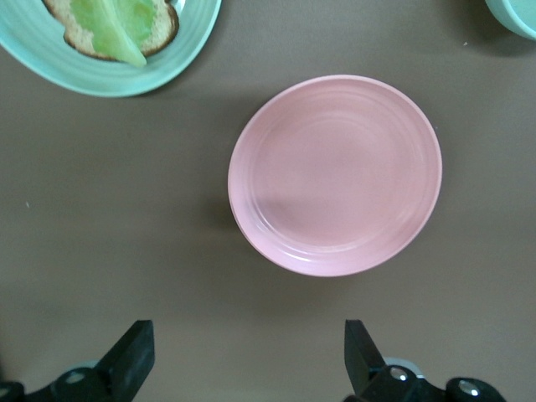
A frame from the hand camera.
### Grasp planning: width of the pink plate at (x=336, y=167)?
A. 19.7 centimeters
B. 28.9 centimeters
A

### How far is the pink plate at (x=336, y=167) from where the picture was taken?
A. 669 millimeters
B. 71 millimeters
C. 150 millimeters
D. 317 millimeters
D

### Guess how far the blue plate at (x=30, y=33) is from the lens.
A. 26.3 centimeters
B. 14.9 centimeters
A

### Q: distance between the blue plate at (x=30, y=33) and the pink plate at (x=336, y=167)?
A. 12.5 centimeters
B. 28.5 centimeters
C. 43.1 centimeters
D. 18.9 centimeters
B

